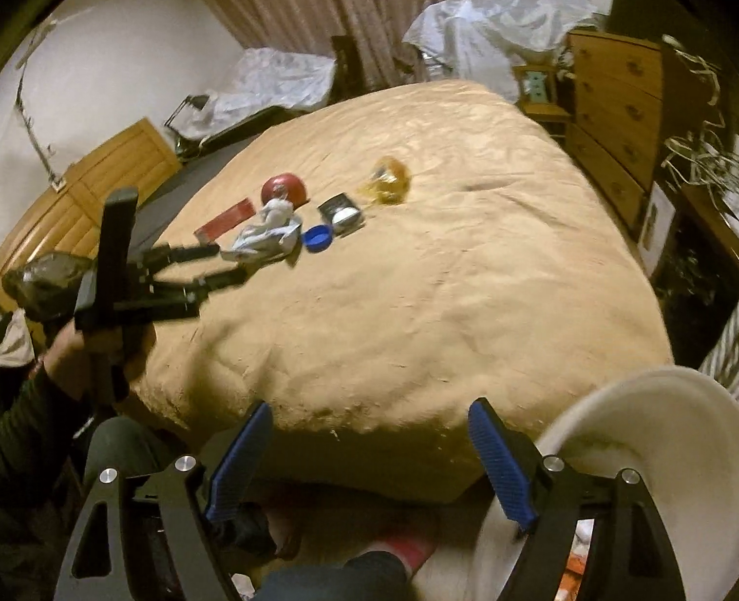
Please tell me the depth of the spot at column 501, row 481 as seen from the camera. (in millimetres) Number only.
76
Range to the spot at column 462, row 306 in millimetres? Number only.
260
Guess how far the spot at column 261, row 371 is from the lens. (in millimetres) Number only.
284
Q: distance between the spot at column 157, row 124 and the spot at column 501, row 481 in millimetres? Number only.
2357
What's the distance from my viewpoint to the spot at column 608, row 427 in millimetres? Number only.
154
farther from camera: the spot at column 157, row 124 than the spot at column 218, row 210? Reply YES or NO.
YES
Depth estimate for the spot at column 529, row 274, please. (in millimetres) Number only.
258
How far do you reckon the spot at column 218, row 210 is from the spot at column 529, row 274 in millimetres? Number only.
703
